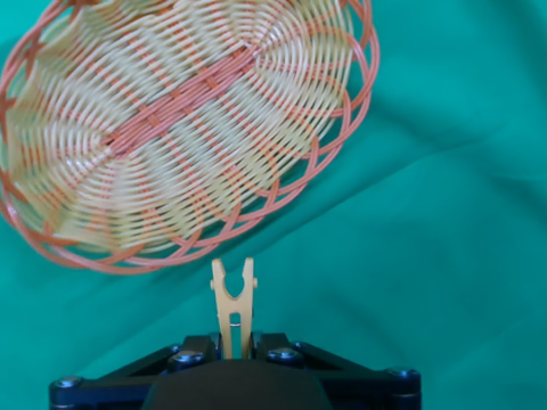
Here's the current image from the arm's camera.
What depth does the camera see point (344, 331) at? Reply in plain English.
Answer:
The camera sees point (344, 331) at a depth of 378 millimeters.
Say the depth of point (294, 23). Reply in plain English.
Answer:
In this image, the depth of point (294, 23) is roughly 297 millimeters.
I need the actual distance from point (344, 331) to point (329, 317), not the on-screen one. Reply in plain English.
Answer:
The distance of point (344, 331) from point (329, 317) is about 19 millimeters.
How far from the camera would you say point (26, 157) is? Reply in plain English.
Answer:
The estimated depth of point (26, 157) from the camera is 242 millimeters.
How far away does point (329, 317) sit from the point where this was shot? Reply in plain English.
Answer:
The depth of point (329, 317) is 369 millimeters.
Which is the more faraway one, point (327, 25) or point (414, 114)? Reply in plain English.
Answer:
Comparing how far point (327, 25) and point (414, 114) are from the camera, the farther is point (414, 114).
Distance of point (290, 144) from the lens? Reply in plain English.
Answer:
Relative to the camera, point (290, 144) sits at a depth of 304 millimeters.
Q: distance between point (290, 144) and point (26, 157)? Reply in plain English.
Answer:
The direct distance between point (290, 144) and point (26, 157) works out to 143 millimeters.
